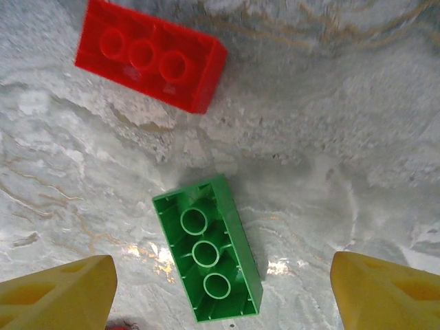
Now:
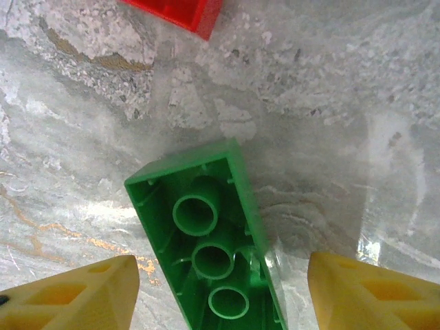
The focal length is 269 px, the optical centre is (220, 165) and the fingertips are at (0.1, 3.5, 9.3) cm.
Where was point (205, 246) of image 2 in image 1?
[200, 242]
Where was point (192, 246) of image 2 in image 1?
[193, 243]
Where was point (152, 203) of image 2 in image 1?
[169, 213]
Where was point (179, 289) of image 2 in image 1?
[184, 273]
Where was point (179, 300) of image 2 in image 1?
[183, 283]
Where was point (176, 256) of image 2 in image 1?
[183, 252]
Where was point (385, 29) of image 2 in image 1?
[312, 104]
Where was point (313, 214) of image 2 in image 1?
[281, 227]
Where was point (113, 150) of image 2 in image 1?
[147, 182]
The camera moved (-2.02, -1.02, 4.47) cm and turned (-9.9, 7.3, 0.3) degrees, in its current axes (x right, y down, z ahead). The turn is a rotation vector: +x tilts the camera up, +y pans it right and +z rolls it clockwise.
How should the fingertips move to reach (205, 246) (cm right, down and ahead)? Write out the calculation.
In image 1: (200, 242)
Lens distortion: small
Corrected for the turn = (200, 242) rotated by (9.9, -7.3, -0.3) degrees = (166, 195)
Parallax in y = 195 - 246 = -51 px
Pixels from centre = 195 - 165 = 30 px
Depth = (focal length · move down - pixels from centre · move ahead) / parallax = (269 · (-1.02) - 30 · 4.47) / (-51) = (-274.38 - 134.1) / (-51) = -408.48 / (-51) = 8.0 cm
Right of the camera = (x - centre x) · depth / focal length = (205 - 220) · 8.0 / 269 = -0.4 cm
Down from the camera = (y - centre y) · depth / focal length = (246 - 165) · 8.0 / 269 = 2.4 cm
From the fingertips = (right, down, depth) - fingertips = (-0.4, 2.4, 8.0) - (0.1, 3.5, 9.3) = (-0.5, -1.1, -1.3) cm
Would the fingertips close on that exact spot? maybe
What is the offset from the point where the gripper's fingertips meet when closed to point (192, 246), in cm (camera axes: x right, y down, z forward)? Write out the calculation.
In image 1: (193, 243)
Lens distortion: small
Corrected for the turn = (193, 243) rotated by (9.9, -7.3, -0.3) degrees = (159, 196)
Parallax in y = 196 - 246 = -50 px
Pixels from centre = 196 - 165 = 31 px
Depth = (focal length · move down - pixels from centre · move ahead) / parallax = (269 · (-1.02) - 31 · 4.47) / (-50) = (-274.38 - 138.57) / (-50) = -412.95 / (-50) = 8.3 cm
Right of the camera = (x - centre x) · depth / focal length = (192 - 220) · 8.3 / 269 = -0.9 cm
Down from the camera = (y - centre y) · depth / focal length = (246 - 165) · 8.3 / 269 = 2.5 cm
From the fingertips = (right, down, depth) - fingertips = (-0.9, 2.5, 8.3) - (0.1, 3.5, 9.3) = (-1.0, -1.0, -1.0) cm
Would the fingertips close on that exact spot? maybe
